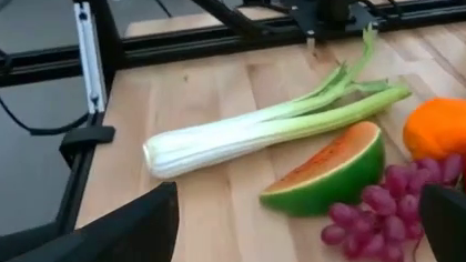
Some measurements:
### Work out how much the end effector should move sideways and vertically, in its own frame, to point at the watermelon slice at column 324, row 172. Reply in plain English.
Shift 3.5 cm to the right and 8.5 cm down.

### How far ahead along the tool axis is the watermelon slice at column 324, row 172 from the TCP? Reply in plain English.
About 18.5 cm.

